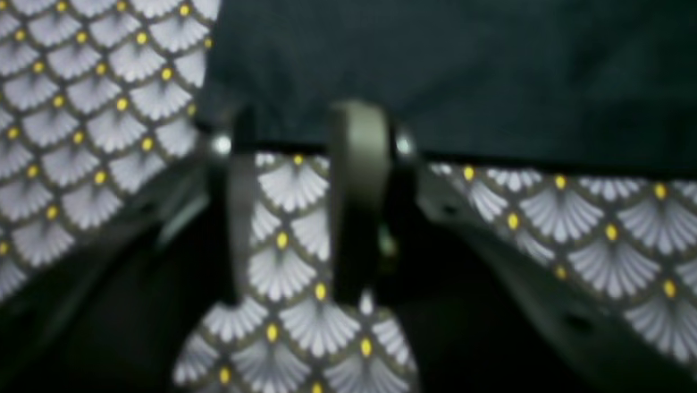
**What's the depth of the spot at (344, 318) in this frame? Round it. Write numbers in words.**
Twenty-one centimetres

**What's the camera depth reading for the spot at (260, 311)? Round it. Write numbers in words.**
Twenty-one centimetres

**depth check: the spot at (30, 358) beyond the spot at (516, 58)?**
No

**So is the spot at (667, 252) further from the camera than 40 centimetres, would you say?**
No

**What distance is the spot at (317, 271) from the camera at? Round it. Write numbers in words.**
Twenty-two centimetres

